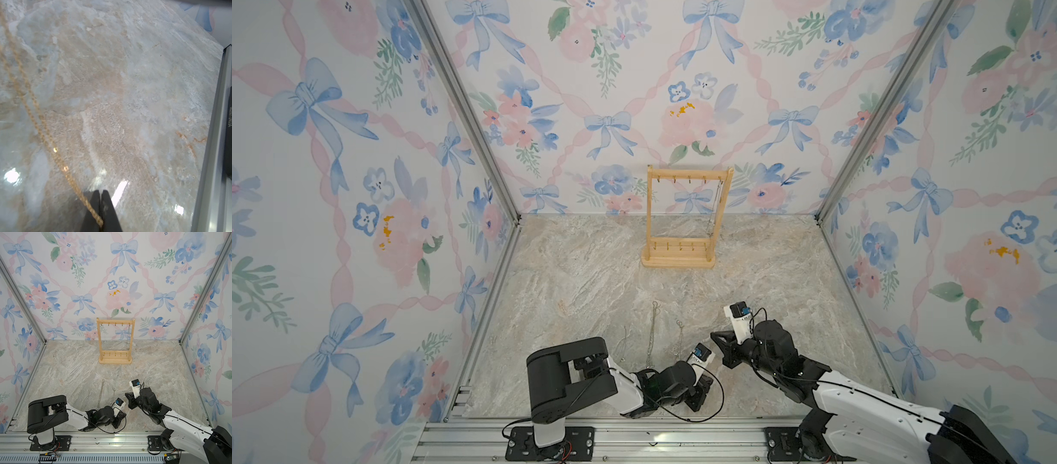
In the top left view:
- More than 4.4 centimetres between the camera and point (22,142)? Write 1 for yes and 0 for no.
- 1
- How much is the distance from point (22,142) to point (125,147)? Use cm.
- About 8 centimetres, straight-line.
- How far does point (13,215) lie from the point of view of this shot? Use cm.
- Estimated at 7 centimetres.
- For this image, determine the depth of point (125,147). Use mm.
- It's about 128 millimetres away.
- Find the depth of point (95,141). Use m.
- Depth: 0.12 metres.
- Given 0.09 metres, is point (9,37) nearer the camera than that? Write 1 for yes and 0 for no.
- 0
